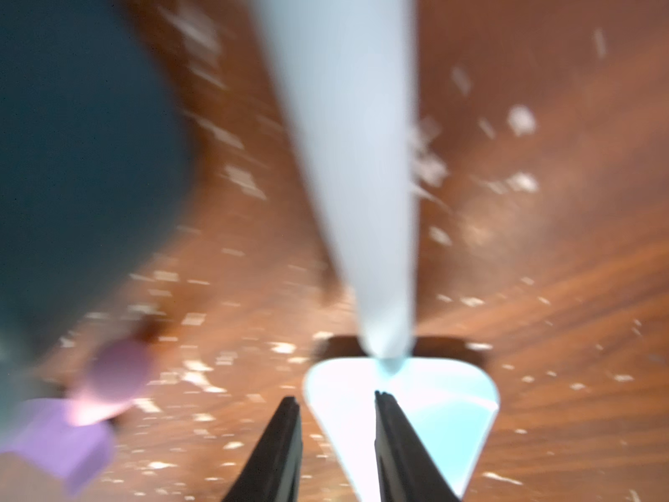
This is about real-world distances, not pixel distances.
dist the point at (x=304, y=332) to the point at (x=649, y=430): 5.4 inches
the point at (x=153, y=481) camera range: 8.6 inches
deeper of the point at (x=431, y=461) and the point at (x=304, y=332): The point at (x=304, y=332)
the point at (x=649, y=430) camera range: 4.5 inches
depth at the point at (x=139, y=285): 5.0 inches
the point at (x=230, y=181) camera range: 3.8 inches
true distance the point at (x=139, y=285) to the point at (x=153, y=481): 7.5 inches
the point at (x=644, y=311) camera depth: 3.7 inches
